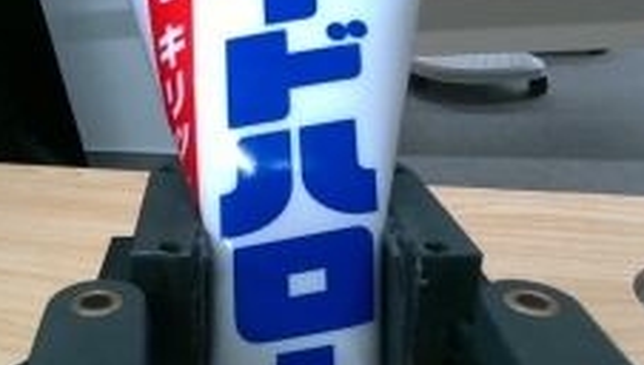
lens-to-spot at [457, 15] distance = 130 centimeters
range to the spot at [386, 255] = 9 centimeters
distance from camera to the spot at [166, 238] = 8 centimeters
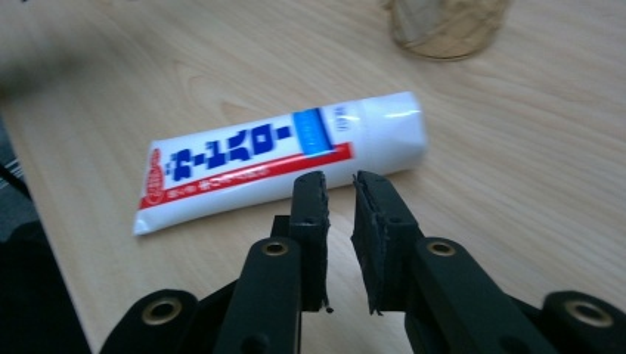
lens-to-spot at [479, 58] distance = 20 centimeters
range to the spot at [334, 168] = 15 centimeters
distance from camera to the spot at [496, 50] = 21 centimeters
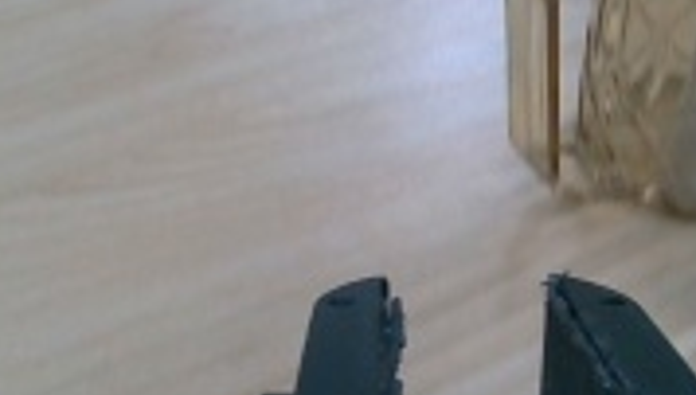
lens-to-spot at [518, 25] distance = 22 centimeters
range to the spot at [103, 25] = 33 centimeters
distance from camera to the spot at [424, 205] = 26 centimeters
